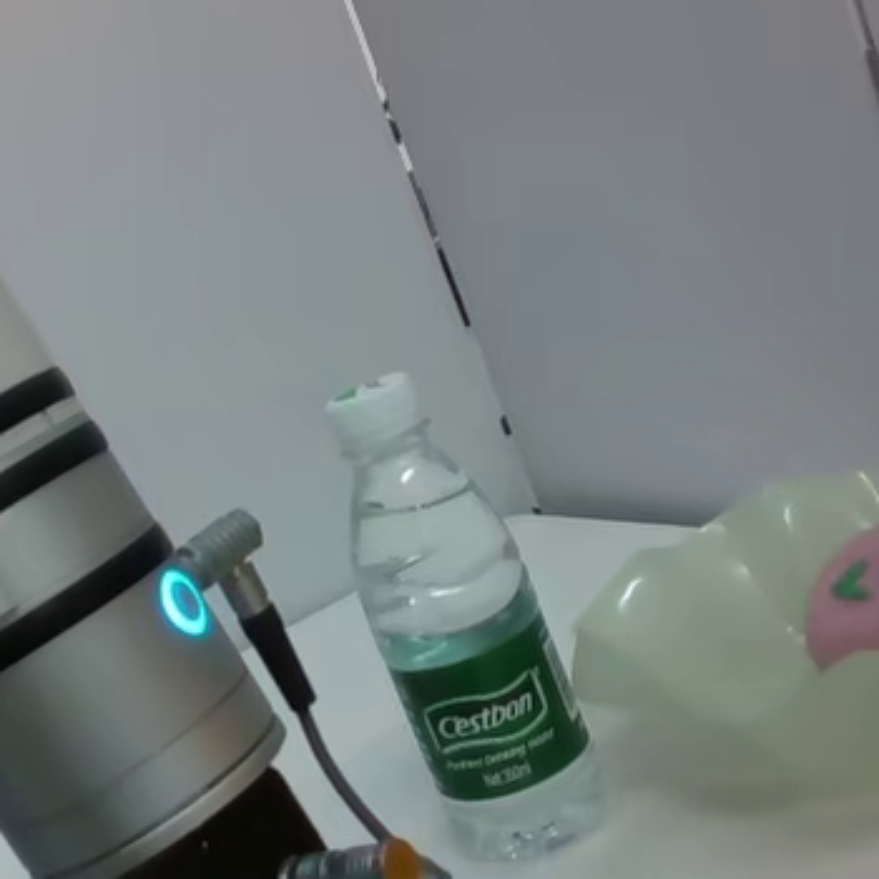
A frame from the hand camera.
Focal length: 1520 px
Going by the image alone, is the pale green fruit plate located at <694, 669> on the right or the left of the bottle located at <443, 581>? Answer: right
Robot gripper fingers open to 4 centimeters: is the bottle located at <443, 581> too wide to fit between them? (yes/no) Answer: Yes.
